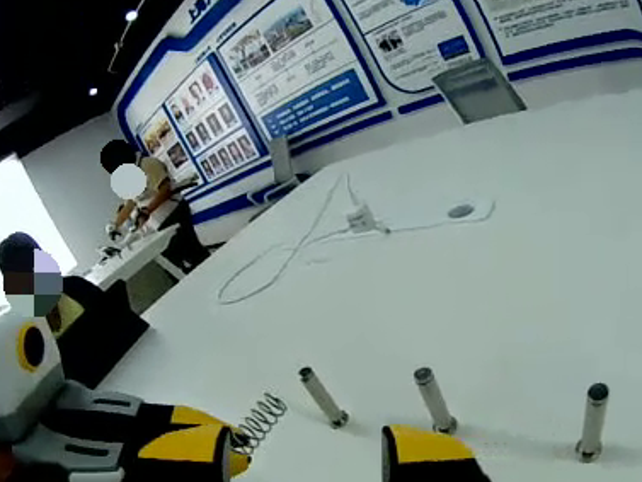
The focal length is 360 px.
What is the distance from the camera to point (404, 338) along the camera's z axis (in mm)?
311

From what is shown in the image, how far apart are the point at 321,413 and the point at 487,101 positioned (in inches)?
57.60

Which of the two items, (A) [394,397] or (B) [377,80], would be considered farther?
(B) [377,80]

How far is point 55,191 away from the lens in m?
3.608

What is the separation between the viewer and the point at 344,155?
106.02 inches

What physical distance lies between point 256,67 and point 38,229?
329.3cm

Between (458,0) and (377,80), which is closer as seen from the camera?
(458,0)

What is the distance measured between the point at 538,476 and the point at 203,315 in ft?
1.814

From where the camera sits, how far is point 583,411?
0.516 feet

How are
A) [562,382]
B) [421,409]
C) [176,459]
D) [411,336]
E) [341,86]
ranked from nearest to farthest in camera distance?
[176,459] < [562,382] < [421,409] < [411,336] < [341,86]

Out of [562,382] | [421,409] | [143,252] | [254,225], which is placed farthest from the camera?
[143,252]

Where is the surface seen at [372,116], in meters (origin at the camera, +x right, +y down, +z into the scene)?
(0.357, -0.864, 2.368)

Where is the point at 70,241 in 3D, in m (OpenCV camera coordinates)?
(-3.148, -0.041, 3.727)

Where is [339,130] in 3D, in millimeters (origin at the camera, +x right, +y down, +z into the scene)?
(142, -824, 2576)

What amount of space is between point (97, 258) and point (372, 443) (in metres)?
4.742

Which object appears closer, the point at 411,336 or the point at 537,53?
the point at 411,336

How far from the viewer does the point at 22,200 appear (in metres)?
3.275

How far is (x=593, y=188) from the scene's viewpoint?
359 millimetres

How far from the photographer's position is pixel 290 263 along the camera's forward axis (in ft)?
2.006

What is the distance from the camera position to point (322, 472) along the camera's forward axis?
0.215 meters

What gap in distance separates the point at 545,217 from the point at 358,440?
0.324 metres

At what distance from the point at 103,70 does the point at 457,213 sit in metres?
4.716

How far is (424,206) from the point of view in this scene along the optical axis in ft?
1.841
